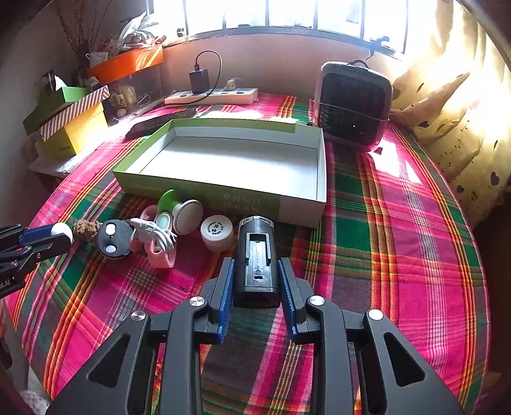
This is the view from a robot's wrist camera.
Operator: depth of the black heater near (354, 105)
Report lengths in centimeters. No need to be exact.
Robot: It's about 22cm away.
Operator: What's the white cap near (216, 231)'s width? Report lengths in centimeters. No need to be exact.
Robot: I'd estimate 3cm.
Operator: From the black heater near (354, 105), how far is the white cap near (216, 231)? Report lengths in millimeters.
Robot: Looks like 246mm.
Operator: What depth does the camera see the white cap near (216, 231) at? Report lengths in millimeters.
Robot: Approximately 155mm.
